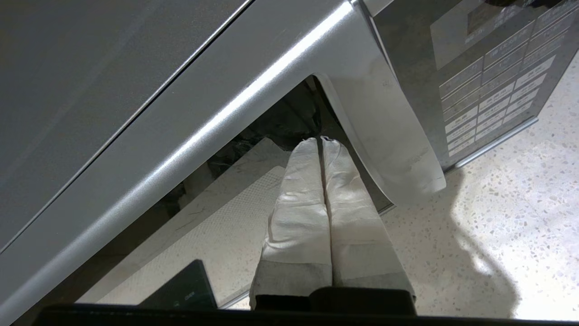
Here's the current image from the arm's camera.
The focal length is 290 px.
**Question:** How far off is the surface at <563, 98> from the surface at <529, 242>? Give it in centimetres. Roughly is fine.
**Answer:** 14 centimetres

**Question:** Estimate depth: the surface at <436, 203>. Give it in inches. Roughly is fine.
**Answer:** 12 inches

